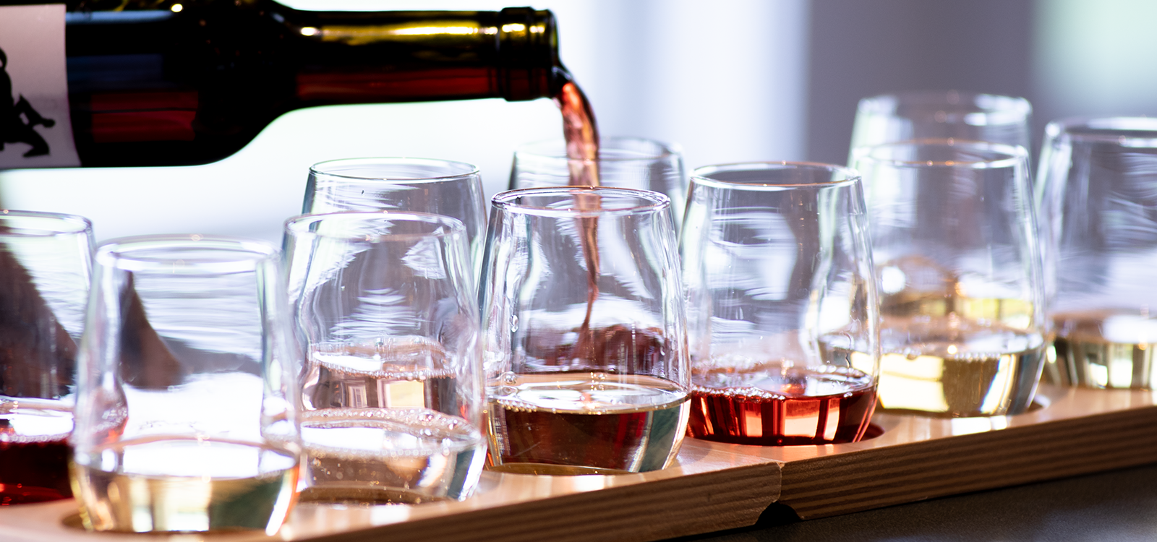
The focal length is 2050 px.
[request] Say the depth of the glass rim @ <367, 215>. A rough figure will do. Tell me briefly.
[reply] 66 centimeters from the camera.
[request] I'm curious how wide the stemless wine glass @ <185, 389> is. A rough figure will do. Tell me briefly.
[reply] roughly 6 centimeters
[request] distance between the glass rim @ <367, 215> and the stemless wine glass @ <185, 389>? A rough figure will do. Tell me briefly.
[reply] About 9 centimeters, straight-line.
[request] The glass rim @ <367, 215>: how long? A rough figure will do. Tell me briefly.
[reply] around 6 centimeters
[request] what depth is the stemless wine glass @ <185, 389> at
A rough figure will do. Answer in a sentence.
[reply] That's 61 centimeters.
[request] what depth is the amber colored wine @ <185, 485> at
A rough figure will do. Tell me briefly.
[reply] 61 centimeters from the camera.
